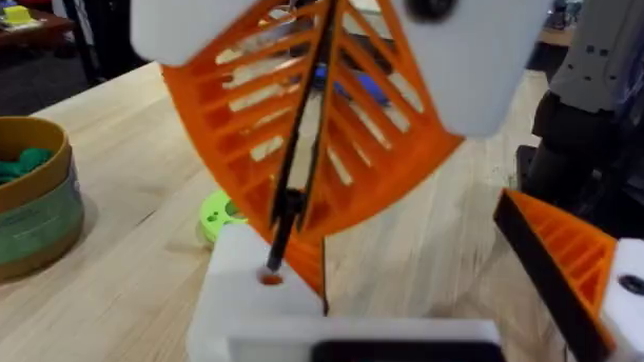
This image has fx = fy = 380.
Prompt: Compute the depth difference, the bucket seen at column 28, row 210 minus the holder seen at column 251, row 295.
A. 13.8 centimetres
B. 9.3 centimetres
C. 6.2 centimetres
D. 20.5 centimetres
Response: D.

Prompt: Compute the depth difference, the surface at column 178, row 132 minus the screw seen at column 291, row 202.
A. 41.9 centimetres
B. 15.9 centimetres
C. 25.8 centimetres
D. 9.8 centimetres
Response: A.

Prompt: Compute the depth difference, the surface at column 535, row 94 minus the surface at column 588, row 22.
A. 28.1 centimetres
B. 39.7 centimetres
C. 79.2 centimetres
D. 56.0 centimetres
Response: B.

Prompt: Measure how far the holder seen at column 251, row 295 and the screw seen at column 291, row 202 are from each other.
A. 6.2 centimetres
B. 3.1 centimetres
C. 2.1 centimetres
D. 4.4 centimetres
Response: D.

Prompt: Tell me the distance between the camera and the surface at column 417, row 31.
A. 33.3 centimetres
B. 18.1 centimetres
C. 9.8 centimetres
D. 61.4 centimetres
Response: C.

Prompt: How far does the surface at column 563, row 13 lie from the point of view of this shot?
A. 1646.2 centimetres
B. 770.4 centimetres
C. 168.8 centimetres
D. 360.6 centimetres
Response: C.

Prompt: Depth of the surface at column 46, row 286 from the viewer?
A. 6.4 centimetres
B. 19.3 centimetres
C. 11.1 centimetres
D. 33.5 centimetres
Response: D.

